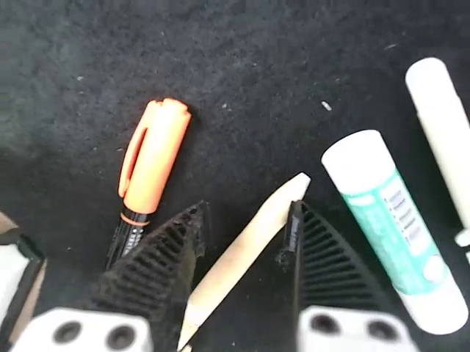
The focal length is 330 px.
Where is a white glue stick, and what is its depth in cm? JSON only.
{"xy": [360, 165], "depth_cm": 10.3}
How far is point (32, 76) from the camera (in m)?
0.11
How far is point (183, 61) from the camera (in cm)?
10.9
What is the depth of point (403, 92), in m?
0.11
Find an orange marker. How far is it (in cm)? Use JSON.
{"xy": [156, 141], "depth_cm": 11.0}
